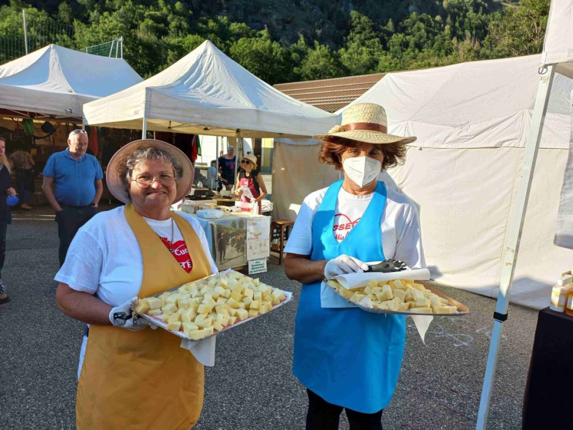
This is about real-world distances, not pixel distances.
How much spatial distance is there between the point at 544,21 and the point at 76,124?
3476 centimetres

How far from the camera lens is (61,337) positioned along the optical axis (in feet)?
11.9

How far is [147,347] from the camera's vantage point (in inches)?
57.8

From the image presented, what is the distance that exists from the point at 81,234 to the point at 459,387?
3.16 metres

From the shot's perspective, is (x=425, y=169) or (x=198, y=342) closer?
(x=198, y=342)

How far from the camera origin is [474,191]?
5552mm

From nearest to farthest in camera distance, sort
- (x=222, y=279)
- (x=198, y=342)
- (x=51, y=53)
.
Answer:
(x=198, y=342), (x=222, y=279), (x=51, y=53)

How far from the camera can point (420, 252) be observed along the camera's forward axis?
5.65 ft

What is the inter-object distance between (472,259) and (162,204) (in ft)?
17.3

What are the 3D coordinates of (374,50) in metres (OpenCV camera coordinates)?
(15.35, -28.55, 64.53)

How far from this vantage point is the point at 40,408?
8.50ft

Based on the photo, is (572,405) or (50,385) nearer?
(572,405)

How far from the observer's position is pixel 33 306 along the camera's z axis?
4268mm

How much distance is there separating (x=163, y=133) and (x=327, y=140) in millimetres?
10427

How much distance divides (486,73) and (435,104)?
1067 millimetres

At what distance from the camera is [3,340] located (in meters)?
3.48

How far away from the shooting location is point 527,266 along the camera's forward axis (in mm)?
5100

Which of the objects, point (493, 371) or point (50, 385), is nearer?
point (493, 371)

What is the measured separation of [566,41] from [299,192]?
24.1 feet

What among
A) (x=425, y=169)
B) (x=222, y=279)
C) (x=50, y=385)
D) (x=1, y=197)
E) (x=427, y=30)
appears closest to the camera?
(x=222, y=279)

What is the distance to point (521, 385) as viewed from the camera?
3.23 meters

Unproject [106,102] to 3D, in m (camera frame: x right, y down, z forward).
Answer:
(-2.80, -1.74, 5.77)

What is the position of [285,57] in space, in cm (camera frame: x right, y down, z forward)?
(-14, -2319, 5447)
